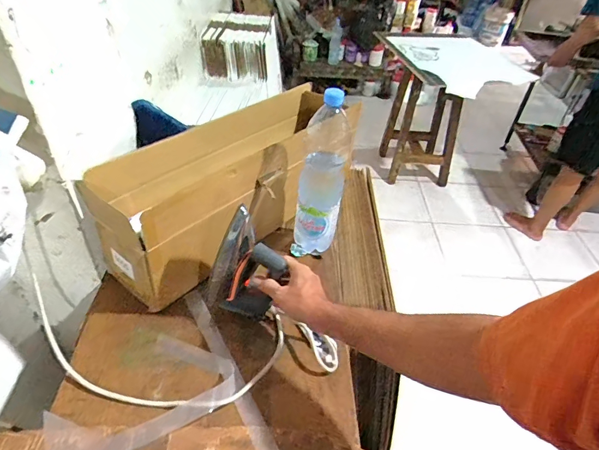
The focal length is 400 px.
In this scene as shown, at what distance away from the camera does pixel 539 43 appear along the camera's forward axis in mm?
1920

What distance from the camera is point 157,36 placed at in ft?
4.810

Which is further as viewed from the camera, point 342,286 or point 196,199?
point 342,286

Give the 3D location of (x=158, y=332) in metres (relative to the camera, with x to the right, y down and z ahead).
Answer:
(-0.240, 0.182, 0.684)

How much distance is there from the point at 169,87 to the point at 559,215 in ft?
6.913

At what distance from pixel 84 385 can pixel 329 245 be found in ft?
1.687

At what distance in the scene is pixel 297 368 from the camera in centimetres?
65.2

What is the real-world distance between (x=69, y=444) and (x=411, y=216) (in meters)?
1.988

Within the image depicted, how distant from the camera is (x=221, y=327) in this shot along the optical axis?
70.6 centimetres

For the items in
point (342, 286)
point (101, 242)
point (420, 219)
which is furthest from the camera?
point (420, 219)

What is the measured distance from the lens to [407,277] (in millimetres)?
1999

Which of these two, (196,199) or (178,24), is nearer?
(196,199)

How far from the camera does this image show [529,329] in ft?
1.129

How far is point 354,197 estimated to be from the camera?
1031 millimetres

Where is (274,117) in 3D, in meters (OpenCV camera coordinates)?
(-0.061, -0.260, 0.973)

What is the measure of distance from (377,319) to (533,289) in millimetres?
1769

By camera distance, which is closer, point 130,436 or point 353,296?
point 130,436

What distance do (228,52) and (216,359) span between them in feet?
5.872

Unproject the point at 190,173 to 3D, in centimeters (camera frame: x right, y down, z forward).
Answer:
(-22.2, -10.4, 81.9)

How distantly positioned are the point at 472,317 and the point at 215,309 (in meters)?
0.443

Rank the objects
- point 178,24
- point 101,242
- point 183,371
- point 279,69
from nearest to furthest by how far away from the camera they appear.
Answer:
point 183,371 → point 101,242 → point 178,24 → point 279,69

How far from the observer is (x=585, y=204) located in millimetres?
2242

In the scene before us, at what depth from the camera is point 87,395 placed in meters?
0.610
